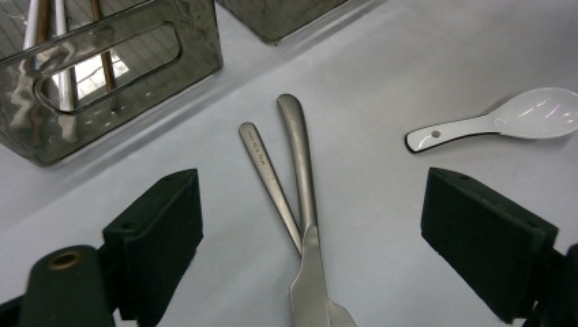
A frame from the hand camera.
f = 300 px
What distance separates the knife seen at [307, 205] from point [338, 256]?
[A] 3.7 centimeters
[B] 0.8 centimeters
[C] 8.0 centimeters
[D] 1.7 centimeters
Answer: A
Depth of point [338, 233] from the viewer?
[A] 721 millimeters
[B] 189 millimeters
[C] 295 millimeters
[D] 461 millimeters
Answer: B
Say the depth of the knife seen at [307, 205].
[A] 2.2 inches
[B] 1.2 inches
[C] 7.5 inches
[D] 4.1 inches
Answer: C
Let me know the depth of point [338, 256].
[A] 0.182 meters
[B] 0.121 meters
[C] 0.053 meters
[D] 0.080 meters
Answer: A
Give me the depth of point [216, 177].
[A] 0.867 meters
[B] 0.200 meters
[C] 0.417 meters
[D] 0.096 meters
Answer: B
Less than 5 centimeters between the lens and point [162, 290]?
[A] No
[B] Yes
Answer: A
